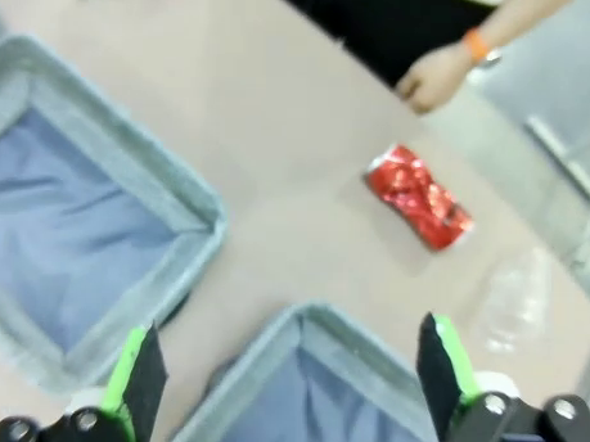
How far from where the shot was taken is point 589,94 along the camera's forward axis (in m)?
2.055

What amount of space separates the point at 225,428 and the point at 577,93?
2.370m

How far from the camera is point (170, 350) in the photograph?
1.363ft

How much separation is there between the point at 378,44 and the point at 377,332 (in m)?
0.454

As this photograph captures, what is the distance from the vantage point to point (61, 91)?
1.382ft

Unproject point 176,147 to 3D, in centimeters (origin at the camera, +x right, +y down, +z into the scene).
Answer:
(-12.1, -7.6, 46.9)

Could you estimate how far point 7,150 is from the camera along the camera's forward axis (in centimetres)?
41.1

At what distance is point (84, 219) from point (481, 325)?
0.448 meters

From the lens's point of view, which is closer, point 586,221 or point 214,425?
point 214,425

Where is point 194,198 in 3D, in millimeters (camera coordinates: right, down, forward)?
(-88, -20, 407)

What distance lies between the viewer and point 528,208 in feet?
5.878

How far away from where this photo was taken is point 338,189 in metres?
0.506

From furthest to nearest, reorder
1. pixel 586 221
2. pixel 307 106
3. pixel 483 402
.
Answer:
pixel 586 221, pixel 307 106, pixel 483 402

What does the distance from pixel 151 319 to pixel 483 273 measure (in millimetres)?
385

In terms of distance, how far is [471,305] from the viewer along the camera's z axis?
20.28 inches

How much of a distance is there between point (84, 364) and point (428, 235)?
1.214 ft

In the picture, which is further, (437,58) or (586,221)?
(586,221)

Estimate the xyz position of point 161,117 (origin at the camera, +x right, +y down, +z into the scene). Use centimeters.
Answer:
(-14.0, -10.9, 47.3)

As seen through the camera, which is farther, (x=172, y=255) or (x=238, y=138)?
(x=238, y=138)

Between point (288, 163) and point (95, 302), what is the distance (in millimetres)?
243

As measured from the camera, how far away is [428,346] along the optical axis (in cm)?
13.1

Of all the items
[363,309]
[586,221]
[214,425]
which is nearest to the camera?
[214,425]

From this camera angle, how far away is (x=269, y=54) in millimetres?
530
